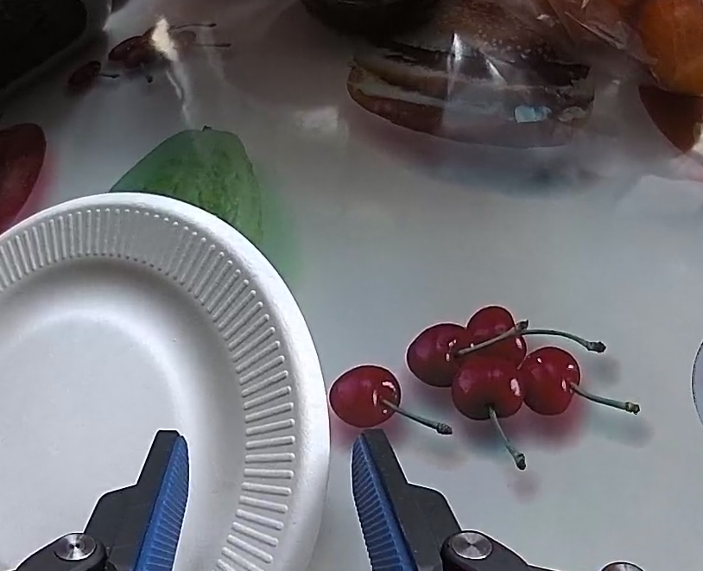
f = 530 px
Depth to the point at x=59, y=451, please. I need it in centimetres. Digits only. 15.0
Estimate the camera's range to the point at x=536, y=60. I need it in centimetres. Digits only. 18.5
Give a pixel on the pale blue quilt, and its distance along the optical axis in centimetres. can't see any pale blue quilt
What's the depth of the white ribbed foam plate @ x=75, y=361 in this frame? I need it in centimetres. Digits only. 16.0
